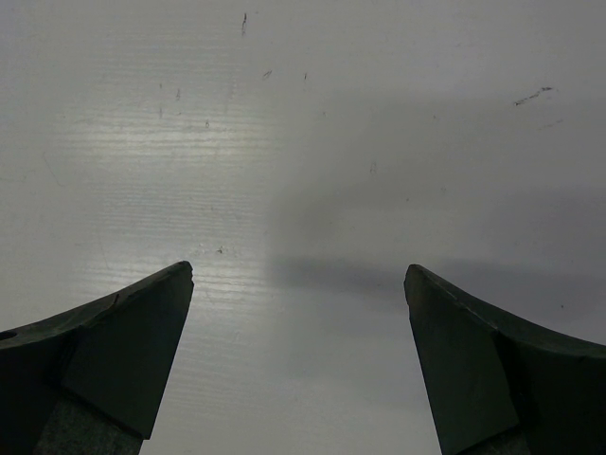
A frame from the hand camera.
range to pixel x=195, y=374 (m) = 0.221
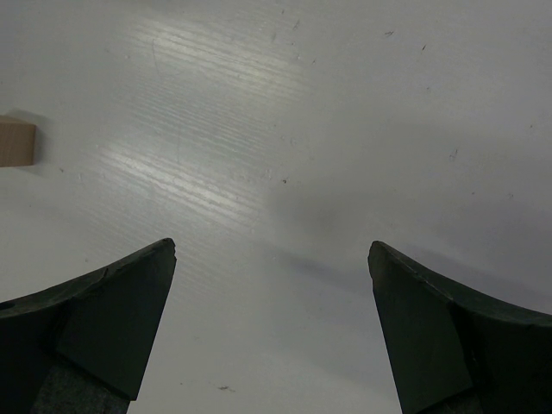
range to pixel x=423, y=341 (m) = 0.090
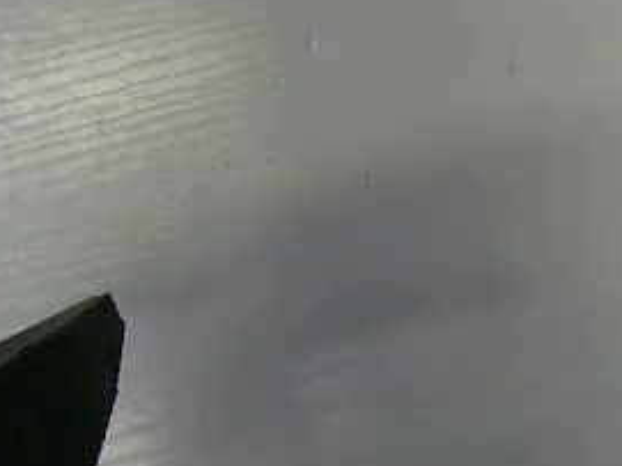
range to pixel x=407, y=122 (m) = 0.242
